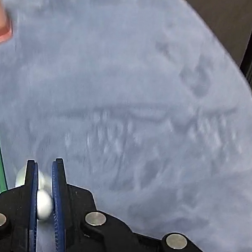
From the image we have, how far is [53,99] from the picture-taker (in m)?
0.277

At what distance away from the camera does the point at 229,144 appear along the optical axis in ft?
0.837

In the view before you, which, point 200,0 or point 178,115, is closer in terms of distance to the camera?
point 178,115

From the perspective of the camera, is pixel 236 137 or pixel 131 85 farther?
pixel 131 85

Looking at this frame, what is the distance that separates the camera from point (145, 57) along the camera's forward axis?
0.323 m

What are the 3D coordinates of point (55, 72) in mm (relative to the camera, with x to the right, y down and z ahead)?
(-84, -64, 301)

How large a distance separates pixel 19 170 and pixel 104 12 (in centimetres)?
28.3

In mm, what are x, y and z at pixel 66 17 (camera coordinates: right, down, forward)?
(-87, -168, 373)

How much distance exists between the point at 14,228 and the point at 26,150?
0.599 ft

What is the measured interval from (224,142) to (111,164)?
0.118m

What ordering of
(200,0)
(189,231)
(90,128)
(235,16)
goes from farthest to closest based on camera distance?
(235,16) > (200,0) > (90,128) > (189,231)

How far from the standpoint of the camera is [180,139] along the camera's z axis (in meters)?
0.256

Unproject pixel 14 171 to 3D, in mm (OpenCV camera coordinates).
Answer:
(-101, 44, 225)

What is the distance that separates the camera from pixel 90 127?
259mm

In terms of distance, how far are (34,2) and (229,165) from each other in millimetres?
400

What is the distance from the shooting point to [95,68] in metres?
0.307

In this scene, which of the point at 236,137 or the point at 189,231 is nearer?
the point at 189,231

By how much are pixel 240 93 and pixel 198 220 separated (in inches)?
6.40

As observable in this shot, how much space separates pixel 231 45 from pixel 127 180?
0.989 metres

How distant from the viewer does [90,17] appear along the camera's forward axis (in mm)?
374

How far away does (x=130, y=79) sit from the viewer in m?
0.299

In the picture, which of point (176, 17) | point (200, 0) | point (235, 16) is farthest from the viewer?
point (235, 16)

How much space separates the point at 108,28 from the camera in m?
0.358
